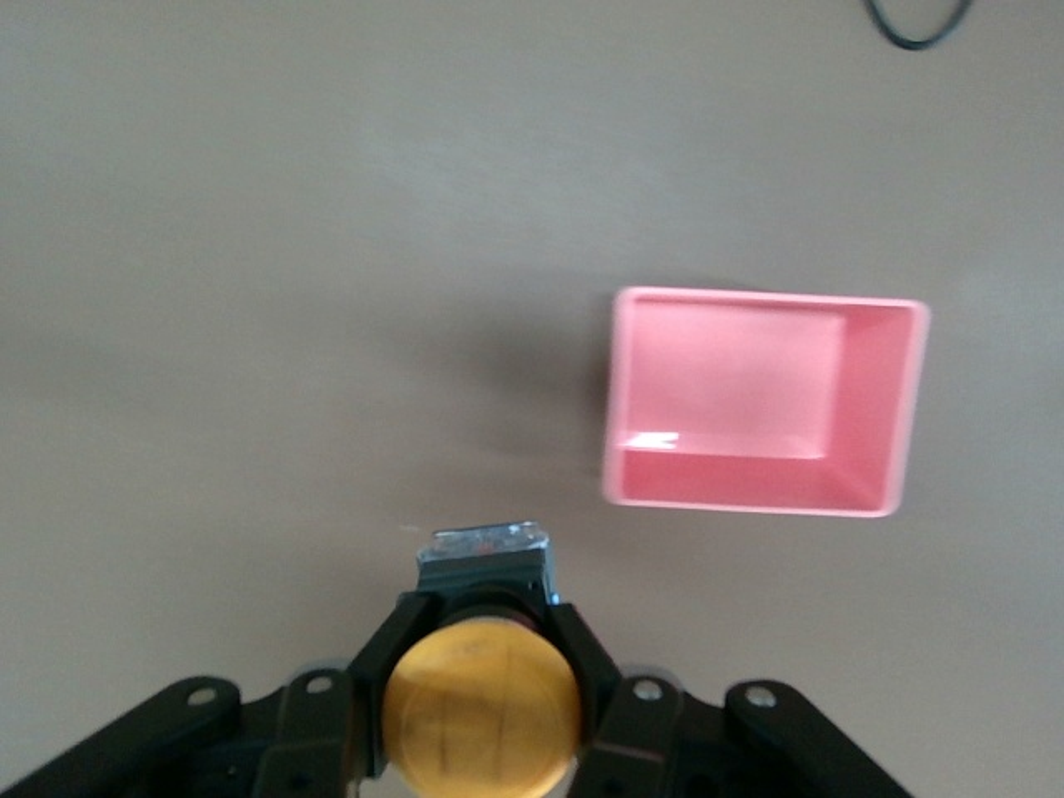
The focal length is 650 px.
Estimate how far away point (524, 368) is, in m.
0.383
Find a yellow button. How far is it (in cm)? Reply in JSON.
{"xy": [482, 699], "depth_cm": 11.8}
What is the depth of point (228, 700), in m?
0.110
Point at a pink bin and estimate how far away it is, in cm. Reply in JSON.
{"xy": [758, 403], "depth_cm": 38.2}
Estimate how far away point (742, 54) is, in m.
0.345
